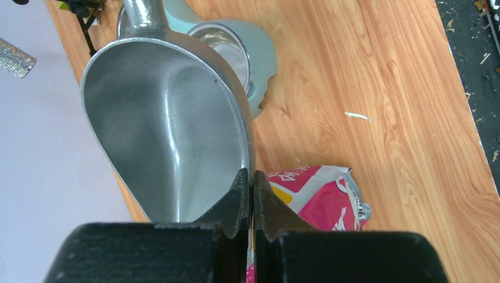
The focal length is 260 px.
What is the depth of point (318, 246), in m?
0.033
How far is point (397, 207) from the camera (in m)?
0.330
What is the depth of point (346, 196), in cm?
31.0
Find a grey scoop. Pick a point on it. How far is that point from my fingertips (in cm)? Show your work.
Where the fingertips would meet: pixel (252, 173), depth ≈ 14.9 cm
Grey scoop: pixel (165, 103), depth ≈ 14.3 cm
Ahead = object depth - fingertip depth = 14.3 - 14.9 = -0.6 cm
Right of the fingertips ≈ -4.9 cm
Down from the fingertips ≈ -4.0 cm
Total distance = √(ahead² + right² + down²) = √((-0.6)² + (-4.9)² + (-4.0)²) = 6.4 cm
